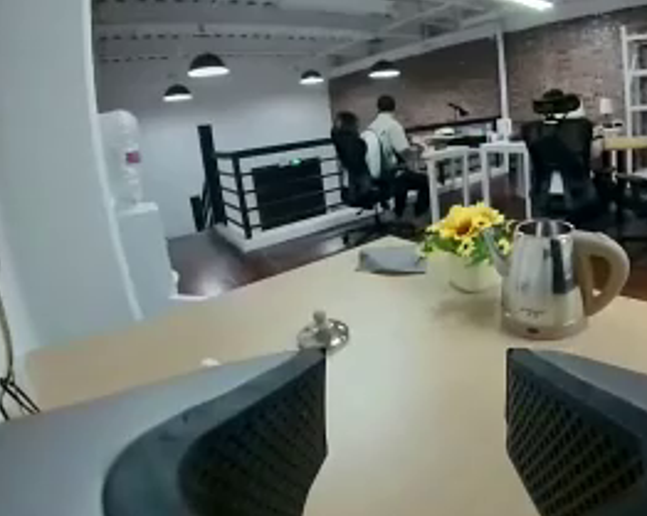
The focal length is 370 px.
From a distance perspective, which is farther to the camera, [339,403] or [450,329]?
[450,329]

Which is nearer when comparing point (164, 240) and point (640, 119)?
point (164, 240)

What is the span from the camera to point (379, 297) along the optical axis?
2.647 feet

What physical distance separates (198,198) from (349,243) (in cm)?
301.4

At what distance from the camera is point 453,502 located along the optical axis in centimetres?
34.8

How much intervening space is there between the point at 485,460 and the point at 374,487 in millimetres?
125

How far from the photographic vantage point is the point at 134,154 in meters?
1.73

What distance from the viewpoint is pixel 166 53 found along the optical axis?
497.2 centimetres

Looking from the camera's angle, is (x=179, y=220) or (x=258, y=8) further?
(x=179, y=220)

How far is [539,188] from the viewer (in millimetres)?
2342

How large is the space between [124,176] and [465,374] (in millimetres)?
1705

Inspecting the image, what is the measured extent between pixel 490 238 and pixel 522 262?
0.09m

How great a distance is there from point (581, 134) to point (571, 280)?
82.10 inches

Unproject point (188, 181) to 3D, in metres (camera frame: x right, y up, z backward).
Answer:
(-2.075, 1.105, -5.634)

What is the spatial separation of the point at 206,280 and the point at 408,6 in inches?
170.49

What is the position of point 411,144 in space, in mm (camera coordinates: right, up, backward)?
(746, 982, -3064)

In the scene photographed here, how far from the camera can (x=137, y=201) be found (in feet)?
5.84

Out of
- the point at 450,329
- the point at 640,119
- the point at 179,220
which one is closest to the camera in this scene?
the point at 450,329

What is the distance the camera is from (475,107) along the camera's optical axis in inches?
190.13

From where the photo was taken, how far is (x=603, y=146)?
2.21 metres

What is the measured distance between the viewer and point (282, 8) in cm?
456.9

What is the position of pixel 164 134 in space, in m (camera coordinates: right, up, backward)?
(-2.439, 1.747, -5.352)

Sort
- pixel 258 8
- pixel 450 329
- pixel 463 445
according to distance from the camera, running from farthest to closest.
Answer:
pixel 258 8 > pixel 450 329 > pixel 463 445
